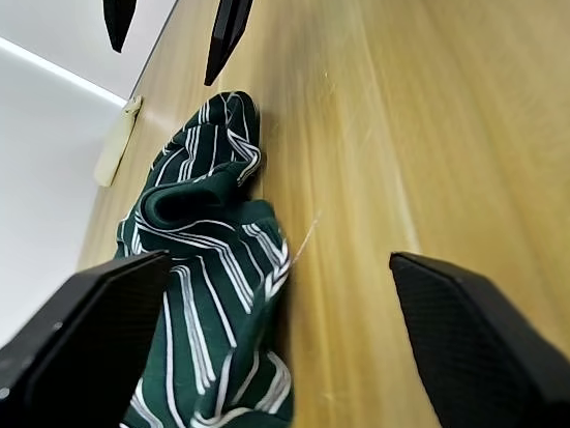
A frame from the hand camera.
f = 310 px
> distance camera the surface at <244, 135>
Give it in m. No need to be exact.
0.26
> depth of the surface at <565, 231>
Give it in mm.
102
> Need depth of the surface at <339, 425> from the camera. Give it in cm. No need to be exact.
13
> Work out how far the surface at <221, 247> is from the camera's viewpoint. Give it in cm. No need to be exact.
21
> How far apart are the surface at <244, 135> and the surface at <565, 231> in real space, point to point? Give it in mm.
208
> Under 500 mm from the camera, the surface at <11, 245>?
No.
